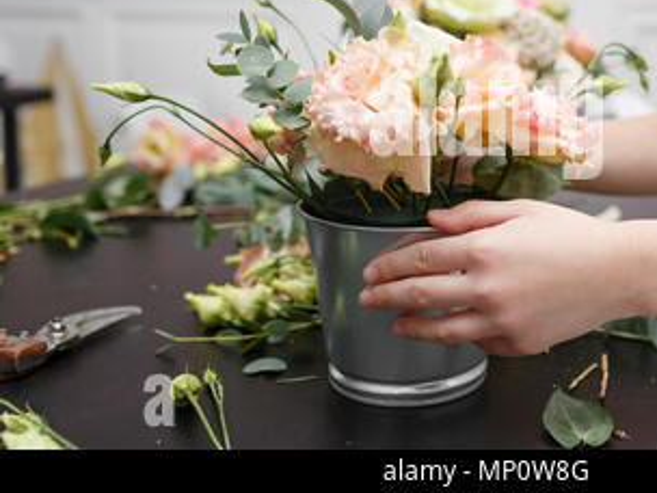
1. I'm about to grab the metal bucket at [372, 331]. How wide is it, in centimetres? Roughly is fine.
Best guess: 13 cm.
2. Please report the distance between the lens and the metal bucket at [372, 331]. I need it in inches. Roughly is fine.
Depth: 33 in.
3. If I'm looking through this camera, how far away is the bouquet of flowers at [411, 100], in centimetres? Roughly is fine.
77 cm, roughly.
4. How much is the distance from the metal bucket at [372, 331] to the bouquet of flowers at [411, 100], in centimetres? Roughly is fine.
Roughly 15 cm in a straight line.
